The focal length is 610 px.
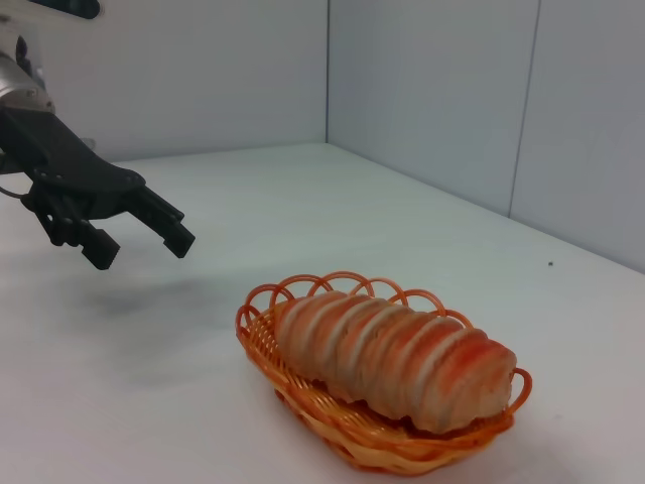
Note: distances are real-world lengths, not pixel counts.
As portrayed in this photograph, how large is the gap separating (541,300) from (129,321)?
0.32 metres

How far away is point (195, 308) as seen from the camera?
47.0 centimetres

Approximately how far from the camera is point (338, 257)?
56.6cm

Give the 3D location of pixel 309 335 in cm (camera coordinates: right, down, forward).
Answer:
(-1.1, 5.0, 33.2)

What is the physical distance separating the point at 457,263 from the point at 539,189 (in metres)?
0.15

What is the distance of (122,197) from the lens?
1.397 feet

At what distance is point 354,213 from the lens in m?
0.69

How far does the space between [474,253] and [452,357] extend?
1.024 feet

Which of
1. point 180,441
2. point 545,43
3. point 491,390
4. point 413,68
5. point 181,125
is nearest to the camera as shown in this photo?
point 491,390

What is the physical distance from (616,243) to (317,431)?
0.39m

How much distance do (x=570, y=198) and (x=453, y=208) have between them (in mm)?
142

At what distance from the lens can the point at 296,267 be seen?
1.788 ft

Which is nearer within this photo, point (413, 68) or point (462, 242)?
point (462, 242)

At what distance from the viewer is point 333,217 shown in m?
0.67

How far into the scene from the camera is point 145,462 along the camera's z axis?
31.4cm

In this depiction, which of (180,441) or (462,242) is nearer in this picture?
(180,441)

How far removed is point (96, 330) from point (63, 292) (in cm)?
7.4

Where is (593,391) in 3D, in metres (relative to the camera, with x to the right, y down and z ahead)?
(0.161, 0.091, 0.376)

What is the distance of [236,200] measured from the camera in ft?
2.38

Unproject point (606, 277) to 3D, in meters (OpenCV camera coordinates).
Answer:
(0.241, 0.030, 0.537)

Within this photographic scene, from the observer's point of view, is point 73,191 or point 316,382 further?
point 73,191

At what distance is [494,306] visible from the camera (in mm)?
481

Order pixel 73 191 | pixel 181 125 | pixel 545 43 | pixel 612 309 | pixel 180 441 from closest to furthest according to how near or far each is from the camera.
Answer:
pixel 180 441 < pixel 73 191 < pixel 612 309 < pixel 545 43 < pixel 181 125
